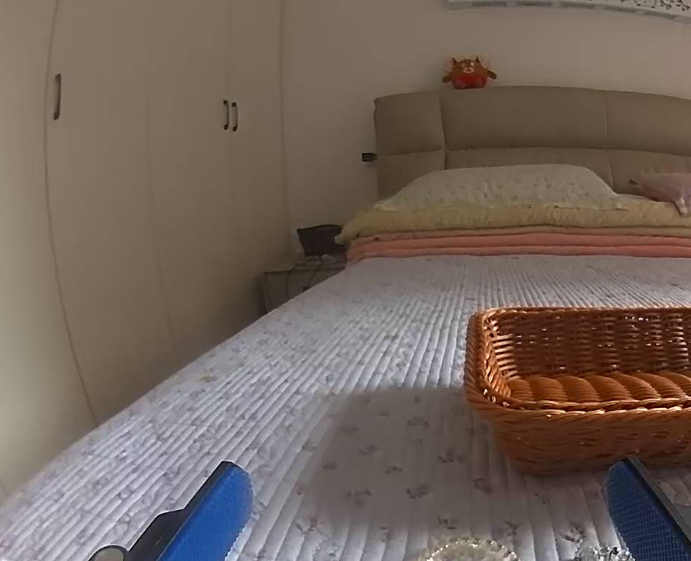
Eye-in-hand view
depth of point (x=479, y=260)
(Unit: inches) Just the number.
42.7

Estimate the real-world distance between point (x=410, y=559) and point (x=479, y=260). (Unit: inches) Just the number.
38.2

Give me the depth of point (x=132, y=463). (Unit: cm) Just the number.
30.2

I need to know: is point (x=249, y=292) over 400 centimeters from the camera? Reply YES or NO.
NO.

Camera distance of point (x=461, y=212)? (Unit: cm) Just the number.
120.6

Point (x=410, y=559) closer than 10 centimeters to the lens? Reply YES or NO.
NO.

